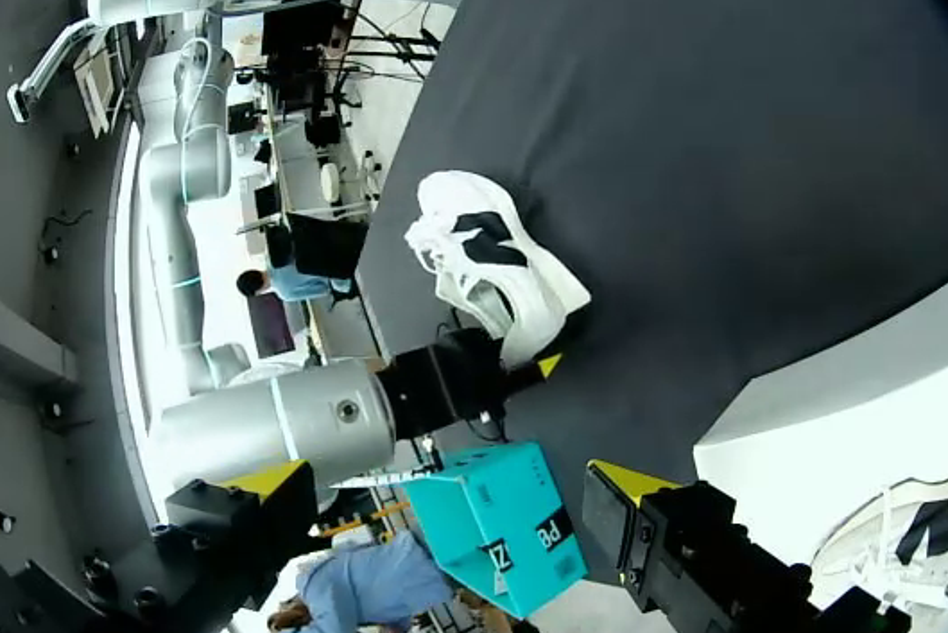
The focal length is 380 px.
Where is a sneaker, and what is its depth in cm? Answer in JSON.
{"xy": [472, 242], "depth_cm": 41.3}
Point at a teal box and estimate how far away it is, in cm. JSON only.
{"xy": [491, 513], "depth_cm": 53.4}
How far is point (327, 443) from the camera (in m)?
0.25
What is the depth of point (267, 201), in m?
3.30
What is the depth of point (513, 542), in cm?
52.6
